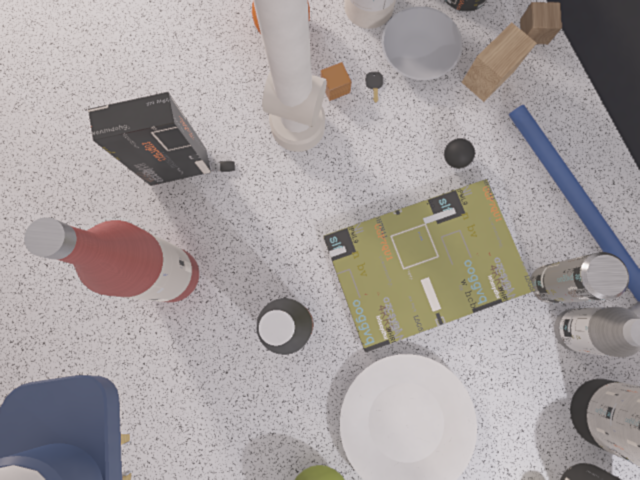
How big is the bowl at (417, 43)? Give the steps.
Real span ≈ 11.7 cm
Endpoints: (382, 43), (462, 43)
Span in pixels = 462 - 382 = 80 px
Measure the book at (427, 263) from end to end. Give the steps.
Real span ≈ 24.4 cm
Endpoints: (344, 294), (510, 233)
Span in pixels = √((510 - 344)² + (294 - 233)²) = 177 px
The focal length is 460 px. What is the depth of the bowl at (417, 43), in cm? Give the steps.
Distance from the camera = focal length × real span / span in pixels = 460 × 11.7 / 80 = 67.3 cm
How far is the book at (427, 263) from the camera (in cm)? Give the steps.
Distance from the camera = focal length × real span / span in pixels = 460 × 24.4 / 177 = 63.4 cm
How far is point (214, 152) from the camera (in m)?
0.67
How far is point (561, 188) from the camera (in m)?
0.65
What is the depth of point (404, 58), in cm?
69.0
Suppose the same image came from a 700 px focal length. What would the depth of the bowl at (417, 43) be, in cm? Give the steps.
Distance from the camera = focal length × real span / span in pixels = 700 × 11.7 / 80 = 102.4 cm
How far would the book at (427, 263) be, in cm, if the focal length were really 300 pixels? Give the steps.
Distance from the camera = focal length × real span / span in pixels = 300 × 24.4 / 177 = 41.4 cm
